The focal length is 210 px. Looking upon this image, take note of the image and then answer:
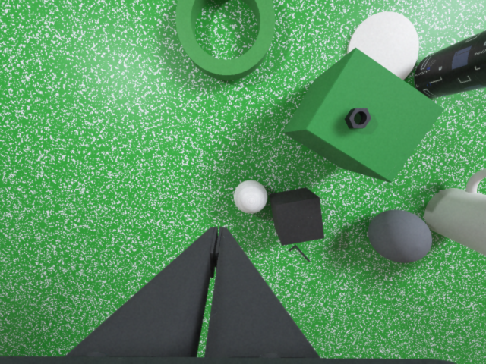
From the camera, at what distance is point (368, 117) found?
177 mm

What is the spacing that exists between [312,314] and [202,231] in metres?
0.22

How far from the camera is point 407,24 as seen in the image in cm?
25.6

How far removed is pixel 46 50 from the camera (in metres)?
0.26

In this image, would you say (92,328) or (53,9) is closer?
(53,9)

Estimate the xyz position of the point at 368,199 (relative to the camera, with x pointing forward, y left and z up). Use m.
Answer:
(0.303, -0.177, -0.024)

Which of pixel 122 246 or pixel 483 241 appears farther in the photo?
pixel 122 246

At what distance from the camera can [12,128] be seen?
0.27m

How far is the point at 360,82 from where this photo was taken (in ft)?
0.59

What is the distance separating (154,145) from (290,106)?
18.4cm

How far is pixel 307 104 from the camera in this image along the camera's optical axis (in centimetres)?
23.3

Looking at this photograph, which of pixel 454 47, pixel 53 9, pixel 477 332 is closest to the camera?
pixel 454 47

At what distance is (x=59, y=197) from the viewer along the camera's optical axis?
0.963 ft

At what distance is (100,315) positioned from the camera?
33.2cm

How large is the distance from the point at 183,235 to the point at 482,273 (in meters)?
0.46

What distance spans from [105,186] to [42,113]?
11.6cm

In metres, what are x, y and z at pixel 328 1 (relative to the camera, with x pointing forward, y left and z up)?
(0.253, -0.101, 0.213)
